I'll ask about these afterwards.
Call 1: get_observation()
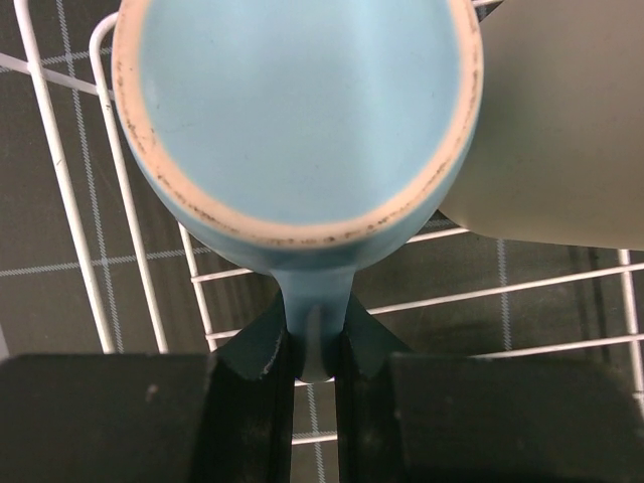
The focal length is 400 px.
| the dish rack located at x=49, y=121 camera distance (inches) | 5 |
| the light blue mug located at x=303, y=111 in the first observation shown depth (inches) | 2 |
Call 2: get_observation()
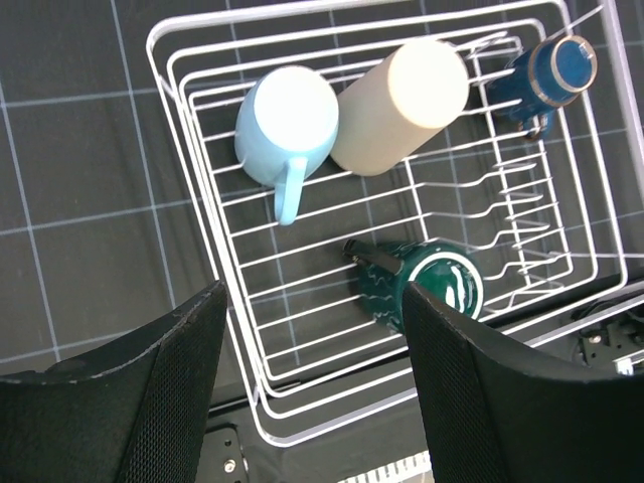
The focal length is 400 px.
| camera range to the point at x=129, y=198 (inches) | 14 |
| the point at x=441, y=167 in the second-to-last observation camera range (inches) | 2 |
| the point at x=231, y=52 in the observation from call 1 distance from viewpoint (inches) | 2 |
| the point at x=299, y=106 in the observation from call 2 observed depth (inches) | 10 |
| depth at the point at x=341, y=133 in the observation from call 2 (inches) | 13 |
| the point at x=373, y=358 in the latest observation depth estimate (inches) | 16 |
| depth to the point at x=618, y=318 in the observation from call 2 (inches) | 19 |
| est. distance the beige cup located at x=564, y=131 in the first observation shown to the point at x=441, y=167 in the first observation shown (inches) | 1 |
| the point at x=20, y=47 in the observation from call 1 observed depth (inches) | 8 |
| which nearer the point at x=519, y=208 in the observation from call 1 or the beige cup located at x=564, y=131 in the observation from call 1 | beige cup located at x=564, y=131 in the observation from call 1 |
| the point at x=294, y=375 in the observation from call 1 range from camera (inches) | 4 |
